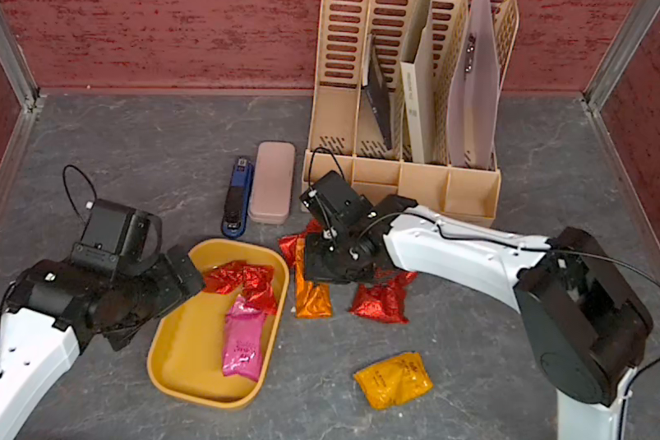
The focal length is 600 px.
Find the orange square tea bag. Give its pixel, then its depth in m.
(394, 381), 0.840 m
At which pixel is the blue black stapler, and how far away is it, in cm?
(233, 224), 102.0 cm
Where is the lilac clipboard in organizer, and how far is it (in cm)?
(472, 120), 118.9 cm
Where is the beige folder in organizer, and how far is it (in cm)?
(418, 101), 91.8 cm
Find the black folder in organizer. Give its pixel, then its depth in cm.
(376, 94), 104.4 cm
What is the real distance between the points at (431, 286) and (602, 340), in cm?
45.7
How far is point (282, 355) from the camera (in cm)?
89.2
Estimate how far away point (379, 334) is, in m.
0.917
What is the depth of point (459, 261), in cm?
59.4
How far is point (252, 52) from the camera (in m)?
1.195
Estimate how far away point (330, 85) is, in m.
1.252
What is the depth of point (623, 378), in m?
0.546
